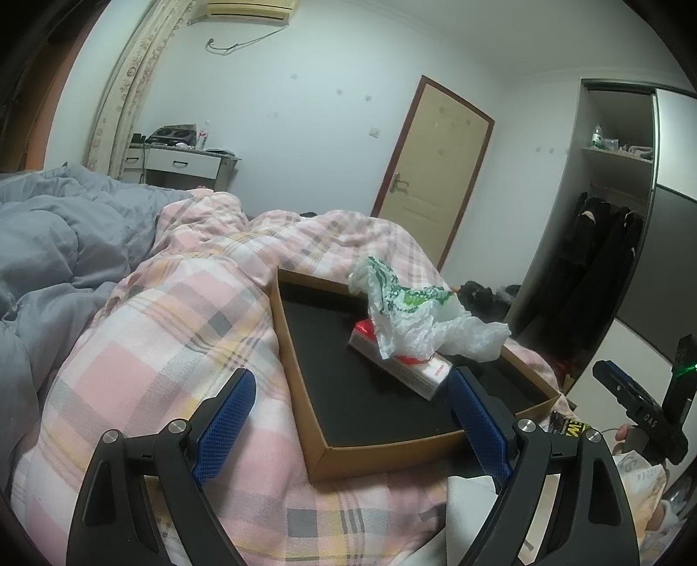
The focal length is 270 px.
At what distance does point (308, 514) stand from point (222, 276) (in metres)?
0.171

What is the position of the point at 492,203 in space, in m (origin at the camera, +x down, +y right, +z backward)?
(-0.833, 1.277, -2.073)

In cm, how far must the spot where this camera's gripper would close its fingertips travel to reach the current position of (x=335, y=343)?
12.4

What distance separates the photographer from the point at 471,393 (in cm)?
8.9

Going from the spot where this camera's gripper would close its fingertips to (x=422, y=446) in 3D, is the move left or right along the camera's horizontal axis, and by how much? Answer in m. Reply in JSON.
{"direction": "right", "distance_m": 0.041}

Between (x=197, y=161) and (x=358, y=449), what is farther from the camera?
(x=197, y=161)

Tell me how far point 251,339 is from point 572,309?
1.311 meters

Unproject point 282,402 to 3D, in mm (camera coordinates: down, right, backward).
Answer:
(59, -38, -137)

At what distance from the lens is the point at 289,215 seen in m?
0.566

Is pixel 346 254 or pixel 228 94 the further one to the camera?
pixel 228 94

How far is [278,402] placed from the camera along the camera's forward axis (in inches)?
5.32

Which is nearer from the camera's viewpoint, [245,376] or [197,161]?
[245,376]

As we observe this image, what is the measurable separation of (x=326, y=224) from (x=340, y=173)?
171.3 cm

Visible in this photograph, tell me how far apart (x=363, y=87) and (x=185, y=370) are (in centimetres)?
238.6

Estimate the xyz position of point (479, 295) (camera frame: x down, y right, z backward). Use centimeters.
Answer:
(0.0, 70.4, -133.9)

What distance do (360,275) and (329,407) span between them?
0.460 feet

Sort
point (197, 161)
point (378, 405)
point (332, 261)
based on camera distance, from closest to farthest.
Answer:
1. point (378, 405)
2. point (332, 261)
3. point (197, 161)

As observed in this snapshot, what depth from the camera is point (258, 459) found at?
0.096m

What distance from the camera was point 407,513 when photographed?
107 mm

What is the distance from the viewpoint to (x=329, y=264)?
0.422 metres

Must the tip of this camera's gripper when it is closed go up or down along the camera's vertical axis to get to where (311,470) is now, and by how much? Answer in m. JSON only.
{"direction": "down", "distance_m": 0.051}

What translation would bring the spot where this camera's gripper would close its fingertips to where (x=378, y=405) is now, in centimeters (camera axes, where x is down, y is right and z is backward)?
(5.0, 2.2, -6.2)

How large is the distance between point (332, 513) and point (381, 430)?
0.269 feet

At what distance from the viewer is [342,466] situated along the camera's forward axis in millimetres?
111

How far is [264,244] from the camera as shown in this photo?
30.6cm

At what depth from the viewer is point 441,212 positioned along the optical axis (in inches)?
93.28

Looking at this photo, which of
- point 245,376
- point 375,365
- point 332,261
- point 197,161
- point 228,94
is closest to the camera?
point 245,376
